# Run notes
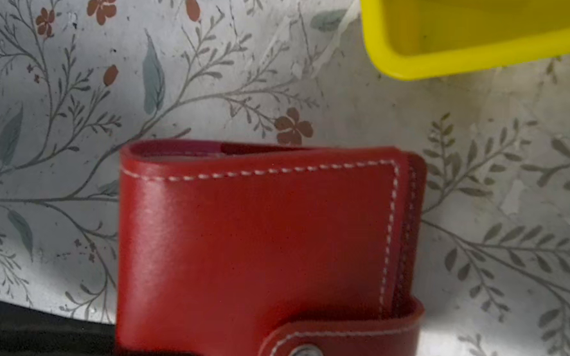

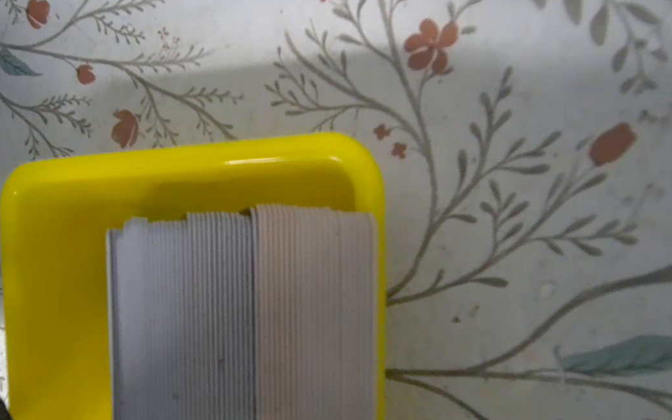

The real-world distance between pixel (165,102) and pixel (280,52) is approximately 0.040 metres.
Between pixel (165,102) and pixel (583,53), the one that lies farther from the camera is pixel (165,102).
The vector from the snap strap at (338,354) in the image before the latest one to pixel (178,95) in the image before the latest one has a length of 0.117 metres.
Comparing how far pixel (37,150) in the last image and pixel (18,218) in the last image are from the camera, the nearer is pixel (18,218) in the last image.
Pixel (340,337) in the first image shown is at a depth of 0.108 metres.
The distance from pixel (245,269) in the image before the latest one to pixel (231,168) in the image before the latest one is 0.024 metres.
